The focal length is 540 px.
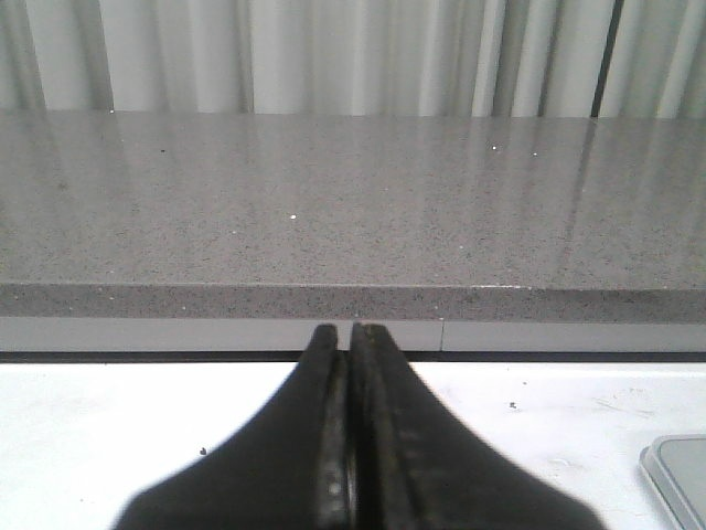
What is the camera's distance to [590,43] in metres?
1.031

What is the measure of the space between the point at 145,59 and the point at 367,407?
1.109 meters

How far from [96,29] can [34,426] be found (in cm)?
82.7

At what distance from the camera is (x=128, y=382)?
0.535 m

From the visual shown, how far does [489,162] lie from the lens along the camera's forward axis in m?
0.840

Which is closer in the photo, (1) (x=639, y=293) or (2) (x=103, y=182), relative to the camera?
(1) (x=639, y=293)

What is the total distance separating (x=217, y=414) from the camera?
0.499 metres

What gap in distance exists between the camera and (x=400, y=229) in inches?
24.85

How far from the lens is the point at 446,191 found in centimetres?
73.6

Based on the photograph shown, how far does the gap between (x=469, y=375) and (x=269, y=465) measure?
511mm

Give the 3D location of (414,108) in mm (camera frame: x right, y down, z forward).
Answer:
(122, -267, 1098)

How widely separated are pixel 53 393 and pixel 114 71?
736mm

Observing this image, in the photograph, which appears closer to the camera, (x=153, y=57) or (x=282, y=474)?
(x=282, y=474)

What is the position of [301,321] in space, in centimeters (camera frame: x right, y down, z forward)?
(-5.3, 8.2, 54.8)

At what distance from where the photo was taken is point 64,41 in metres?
1.040

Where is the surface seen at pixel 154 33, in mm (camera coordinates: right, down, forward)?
(-384, -398, 1051)

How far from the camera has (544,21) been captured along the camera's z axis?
1016 millimetres

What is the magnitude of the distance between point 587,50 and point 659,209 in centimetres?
48.0

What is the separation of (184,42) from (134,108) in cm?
17.1

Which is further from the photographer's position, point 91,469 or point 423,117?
point 423,117

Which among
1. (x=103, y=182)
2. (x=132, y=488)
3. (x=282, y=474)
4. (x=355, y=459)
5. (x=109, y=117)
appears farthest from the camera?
(x=109, y=117)

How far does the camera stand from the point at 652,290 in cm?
52.0

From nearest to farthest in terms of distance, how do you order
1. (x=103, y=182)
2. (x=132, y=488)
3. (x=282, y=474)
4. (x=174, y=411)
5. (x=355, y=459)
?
(x=282, y=474)
(x=355, y=459)
(x=132, y=488)
(x=174, y=411)
(x=103, y=182)
